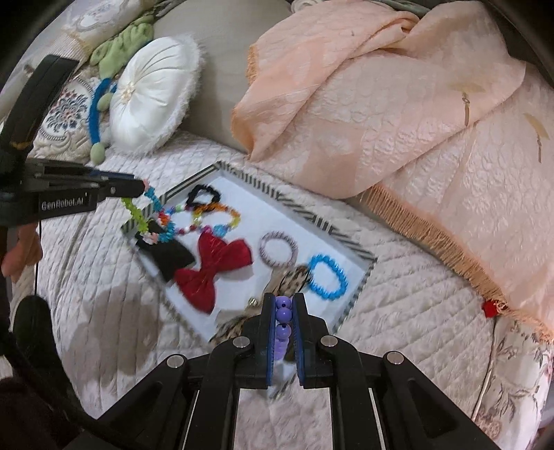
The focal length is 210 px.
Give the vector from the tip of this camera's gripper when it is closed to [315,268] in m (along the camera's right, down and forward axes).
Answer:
(0.050, -0.004, 0.169)

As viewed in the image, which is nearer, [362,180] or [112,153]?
[362,180]

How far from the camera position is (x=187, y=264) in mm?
275

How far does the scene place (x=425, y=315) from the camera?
261mm

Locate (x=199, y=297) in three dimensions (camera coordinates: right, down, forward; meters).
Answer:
(-0.099, 0.065, 0.248)

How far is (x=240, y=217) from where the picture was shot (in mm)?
344

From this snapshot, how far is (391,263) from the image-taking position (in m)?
0.314

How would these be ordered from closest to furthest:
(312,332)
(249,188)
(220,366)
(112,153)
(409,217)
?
1. (220,366)
2. (312,332)
3. (409,217)
4. (249,188)
5. (112,153)

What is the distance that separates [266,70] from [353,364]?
435 mm

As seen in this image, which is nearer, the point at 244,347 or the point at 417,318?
the point at 244,347

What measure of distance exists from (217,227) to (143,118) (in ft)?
1.217

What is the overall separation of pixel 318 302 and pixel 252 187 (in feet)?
0.732

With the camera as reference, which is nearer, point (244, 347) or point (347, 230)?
point (244, 347)

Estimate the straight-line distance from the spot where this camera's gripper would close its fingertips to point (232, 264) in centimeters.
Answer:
15.0

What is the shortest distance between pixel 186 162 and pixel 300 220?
0.318m

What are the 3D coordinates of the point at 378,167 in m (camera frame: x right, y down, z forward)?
(0.148, -0.116, 0.277)

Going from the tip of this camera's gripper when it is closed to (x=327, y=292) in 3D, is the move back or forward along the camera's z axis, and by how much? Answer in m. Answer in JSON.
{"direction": "forward", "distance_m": 0.143}

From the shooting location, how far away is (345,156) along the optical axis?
30.8cm

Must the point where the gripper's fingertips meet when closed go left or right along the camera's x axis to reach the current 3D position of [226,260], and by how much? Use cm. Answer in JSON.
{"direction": "left", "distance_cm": 6.8}

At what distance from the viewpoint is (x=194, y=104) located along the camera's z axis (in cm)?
47.8

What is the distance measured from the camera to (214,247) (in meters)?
0.275

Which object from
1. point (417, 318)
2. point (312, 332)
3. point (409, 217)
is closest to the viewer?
point (312, 332)

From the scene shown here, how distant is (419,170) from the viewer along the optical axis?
0.248 m

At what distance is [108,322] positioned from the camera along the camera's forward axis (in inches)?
8.68

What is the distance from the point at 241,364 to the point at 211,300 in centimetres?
19.6

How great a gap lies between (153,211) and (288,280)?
25.8 centimetres

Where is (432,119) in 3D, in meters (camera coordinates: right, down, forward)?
(0.212, -0.173, 0.197)
